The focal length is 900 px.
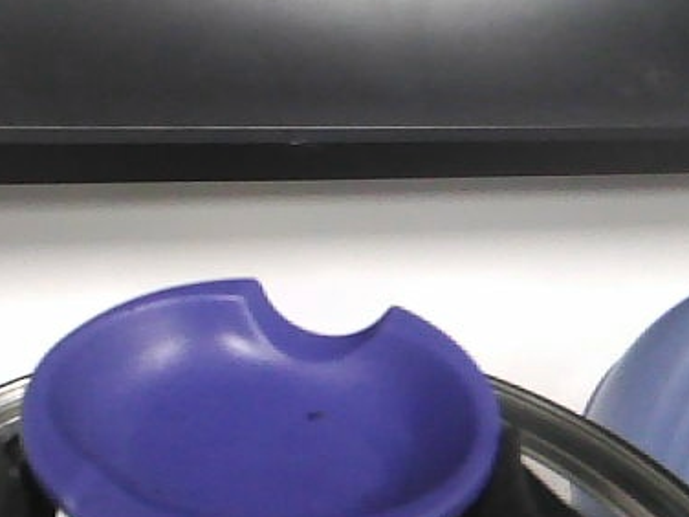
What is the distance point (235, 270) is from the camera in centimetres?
42.4

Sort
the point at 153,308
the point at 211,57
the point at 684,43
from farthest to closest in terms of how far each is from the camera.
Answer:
1. the point at 684,43
2. the point at 211,57
3. the point at 153,308

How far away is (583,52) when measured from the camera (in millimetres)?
399

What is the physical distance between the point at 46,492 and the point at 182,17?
0.265 meters

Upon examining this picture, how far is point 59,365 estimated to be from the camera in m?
0.116

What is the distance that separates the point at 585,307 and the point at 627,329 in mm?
31

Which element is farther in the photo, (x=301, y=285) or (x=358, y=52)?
(x=301, y=285)

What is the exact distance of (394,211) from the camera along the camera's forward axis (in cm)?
44.4

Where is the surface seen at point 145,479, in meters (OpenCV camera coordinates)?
(-0.025, 0.027, 0.111)

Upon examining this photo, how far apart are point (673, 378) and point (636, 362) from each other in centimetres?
1.8

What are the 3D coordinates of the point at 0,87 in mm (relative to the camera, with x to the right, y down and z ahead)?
(-121, -61, 309)

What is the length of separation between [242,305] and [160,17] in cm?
23.0

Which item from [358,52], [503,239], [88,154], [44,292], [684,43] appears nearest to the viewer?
[88,154]

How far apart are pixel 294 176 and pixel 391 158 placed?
40 mm

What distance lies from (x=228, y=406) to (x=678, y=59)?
1.154 ft

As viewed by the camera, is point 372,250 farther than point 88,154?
Yes

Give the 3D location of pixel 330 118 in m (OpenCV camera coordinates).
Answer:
(-0.005, -0.055, 0.353)

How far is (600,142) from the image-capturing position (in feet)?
1.275

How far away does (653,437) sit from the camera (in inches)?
9.44

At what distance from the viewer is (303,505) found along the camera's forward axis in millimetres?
111

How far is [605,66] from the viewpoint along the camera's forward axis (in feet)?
1.318

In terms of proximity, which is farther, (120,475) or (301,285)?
(301,285)

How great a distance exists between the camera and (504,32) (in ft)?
1.265
